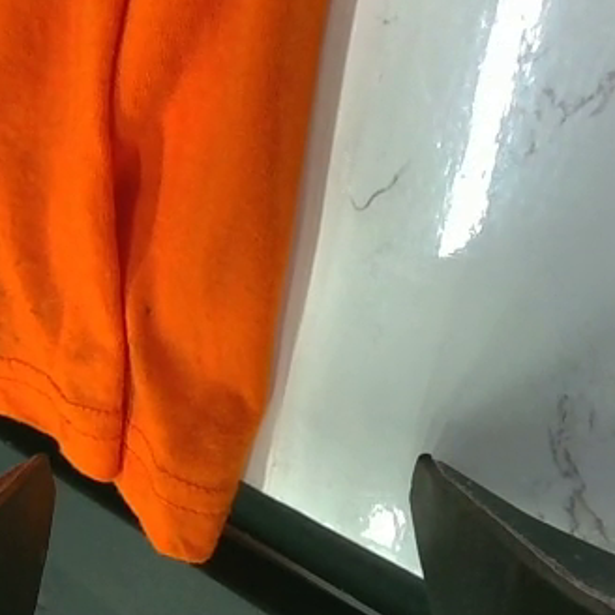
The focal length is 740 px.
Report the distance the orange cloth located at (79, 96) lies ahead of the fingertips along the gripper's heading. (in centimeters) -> 6.5
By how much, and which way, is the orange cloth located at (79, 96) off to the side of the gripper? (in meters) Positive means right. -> -0.032
